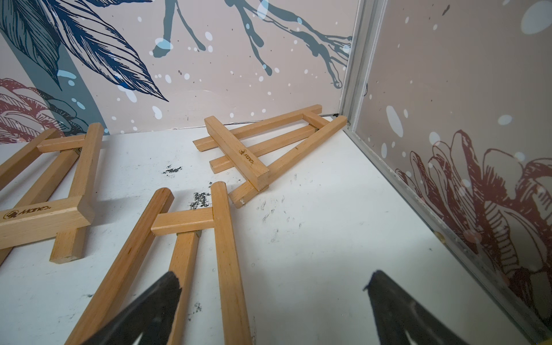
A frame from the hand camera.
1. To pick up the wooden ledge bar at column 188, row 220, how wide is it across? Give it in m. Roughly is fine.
0.02 m.
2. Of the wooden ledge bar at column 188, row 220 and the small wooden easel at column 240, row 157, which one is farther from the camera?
The small wooden easel.
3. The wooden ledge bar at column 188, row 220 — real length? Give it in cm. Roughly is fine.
6 cm.
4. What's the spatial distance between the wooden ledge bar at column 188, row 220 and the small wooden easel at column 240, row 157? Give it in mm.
97 mm.
